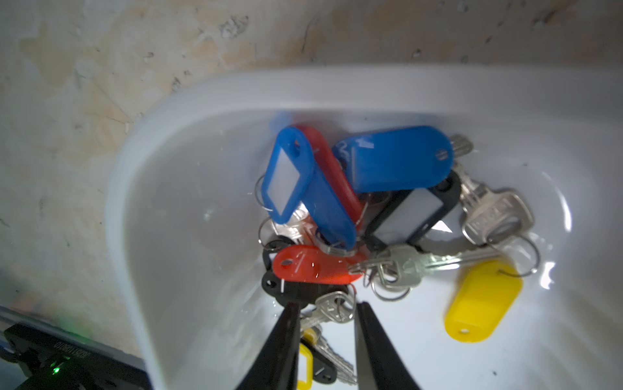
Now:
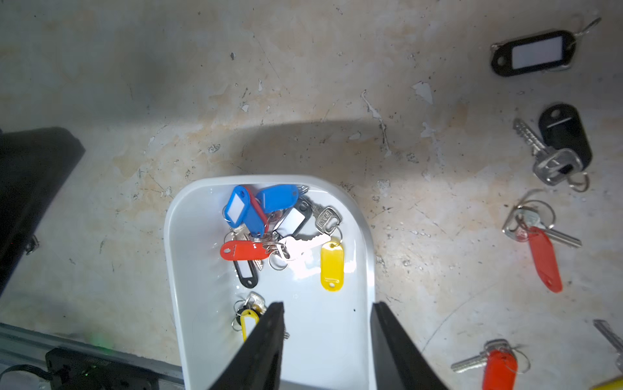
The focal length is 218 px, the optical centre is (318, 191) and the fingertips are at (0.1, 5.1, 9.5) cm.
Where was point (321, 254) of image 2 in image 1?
[465, 282]
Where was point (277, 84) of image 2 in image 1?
out of view
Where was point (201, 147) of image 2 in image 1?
[203, 22]
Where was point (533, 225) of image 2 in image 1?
out of view
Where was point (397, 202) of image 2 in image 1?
out of view
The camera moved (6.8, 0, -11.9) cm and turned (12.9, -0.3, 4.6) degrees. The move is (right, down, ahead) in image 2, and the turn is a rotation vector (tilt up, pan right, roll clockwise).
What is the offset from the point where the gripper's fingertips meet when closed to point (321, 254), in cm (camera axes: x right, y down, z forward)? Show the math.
In image 1: (465, 282)
Lens distortion: small
With the camera's turn undone = (465, 282) rotated by (-12.9, 0.3, -4.6) degrees = (495, 333)
Parallax in x = 495 - 321 = 174 px
Pixels from centre = 495 - 318 = 177 px
Depth = (focal length * move right - pixels from centre * move ahead) / parallax = (218 * 6.8 - 177 * (-11.9)) / 174 = (1482.4 - (-2106.3)) / 174 = 3588.7 / 174 = 20.6 cm
Right of the camera ~ 0.4 cm
Down from the camera ~ 5.6 cm
From the fingertips = (right, down, depth) - fingertips = (0.4, 5.6, 20.6) - (0.1, 5.1, 9.5) = (0.3, 0.5, 11.1) cm
If I closed now, would that point be between the fingertips? no
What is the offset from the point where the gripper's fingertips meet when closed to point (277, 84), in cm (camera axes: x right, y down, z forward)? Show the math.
In image 1: out of view, so can't triangulate
Estimated depth ~ 20.2 cm
Right of the camera ~ -3.8 cm
Down from the camera ~ -9.2 cm
From the fingertips = (right, down, depth) - fingertips = (-3.8, -9.2, 20.2) - (0.1, 5.1, 9.5) = (-3.9, -14.3, 10.7) cm
If I closed now, would that point be between the fingertips? no
